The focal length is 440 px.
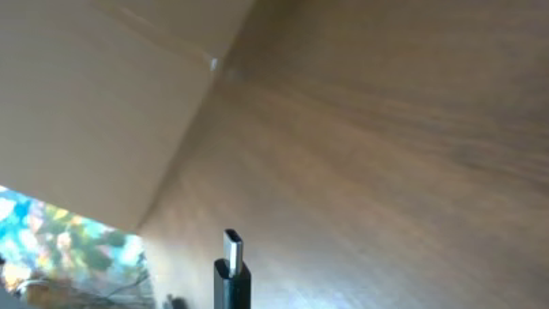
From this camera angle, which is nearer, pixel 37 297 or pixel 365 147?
pixel 365 147

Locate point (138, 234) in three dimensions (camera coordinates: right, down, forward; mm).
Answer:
(-287, 169, 904)

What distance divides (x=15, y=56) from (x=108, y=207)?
33.8 cm

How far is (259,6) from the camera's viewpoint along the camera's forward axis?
2.807 ft

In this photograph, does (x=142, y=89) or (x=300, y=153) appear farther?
(x=142, y=89)

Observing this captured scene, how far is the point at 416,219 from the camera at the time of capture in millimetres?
335

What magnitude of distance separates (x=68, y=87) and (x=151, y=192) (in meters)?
0.268

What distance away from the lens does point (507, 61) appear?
331 mm

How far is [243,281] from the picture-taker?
0.290 ft

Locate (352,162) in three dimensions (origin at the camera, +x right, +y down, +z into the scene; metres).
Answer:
(0.072, 0.008, 0.425)

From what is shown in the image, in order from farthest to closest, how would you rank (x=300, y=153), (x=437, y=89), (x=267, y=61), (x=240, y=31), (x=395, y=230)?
(x=240, y=31) > (x=267, y=61) > (x=300, y=153) > (x=437, y=89) > (x=395, y=230)

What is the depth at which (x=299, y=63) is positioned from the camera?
611 mm

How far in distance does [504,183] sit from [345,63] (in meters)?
0.262

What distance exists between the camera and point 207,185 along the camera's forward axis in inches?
27.59

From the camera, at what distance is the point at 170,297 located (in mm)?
604

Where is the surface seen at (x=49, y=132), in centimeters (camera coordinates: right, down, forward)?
(-43.1, -4.2, 82.0)

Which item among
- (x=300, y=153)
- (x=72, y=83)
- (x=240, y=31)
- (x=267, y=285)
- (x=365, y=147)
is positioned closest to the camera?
(x=365, y=147)

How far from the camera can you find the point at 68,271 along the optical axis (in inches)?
91.87

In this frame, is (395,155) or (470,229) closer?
(470,229)

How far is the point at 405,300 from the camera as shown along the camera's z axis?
31.1 centimetres

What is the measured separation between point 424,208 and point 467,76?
108 millimetres

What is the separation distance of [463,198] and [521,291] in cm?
7.5

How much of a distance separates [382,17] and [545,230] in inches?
11.88
